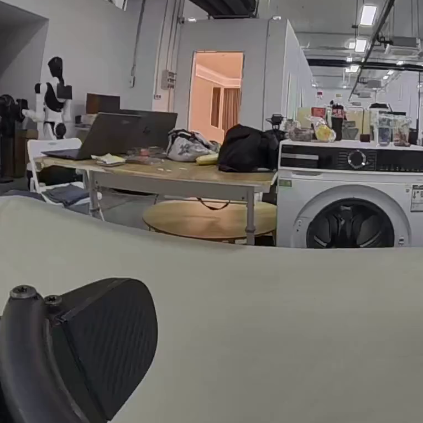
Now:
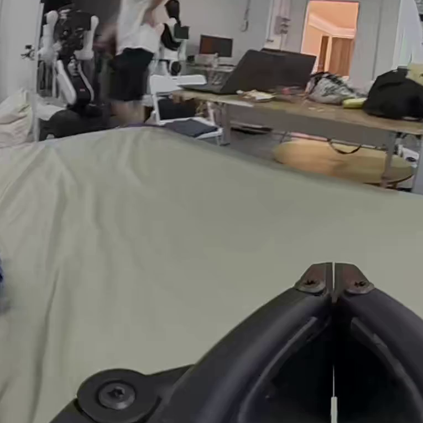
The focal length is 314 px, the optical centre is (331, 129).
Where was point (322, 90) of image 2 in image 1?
[178, 149]
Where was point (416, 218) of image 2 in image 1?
[250, 274]
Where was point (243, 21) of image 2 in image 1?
[130, 77]
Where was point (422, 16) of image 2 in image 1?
[310, 61]
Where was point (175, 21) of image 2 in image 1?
[58, 81]
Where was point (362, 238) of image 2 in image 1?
[183, 299]
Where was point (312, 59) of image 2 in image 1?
[173, 117]
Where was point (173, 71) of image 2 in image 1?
[58, 133]
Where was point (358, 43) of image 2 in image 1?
[245, 93]
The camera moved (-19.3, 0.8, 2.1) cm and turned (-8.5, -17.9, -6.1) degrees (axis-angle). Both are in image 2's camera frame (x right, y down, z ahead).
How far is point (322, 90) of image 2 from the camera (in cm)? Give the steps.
Same point in image 1: (178, 149)
Lens distortion: too large to triangulate
Depth by eye: about 133.0 cm
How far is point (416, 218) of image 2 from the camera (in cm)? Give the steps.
Same point in image 1: (250, 274)
Lens distortion: too large to triangulate
Depth by eye: about 69.3 cm
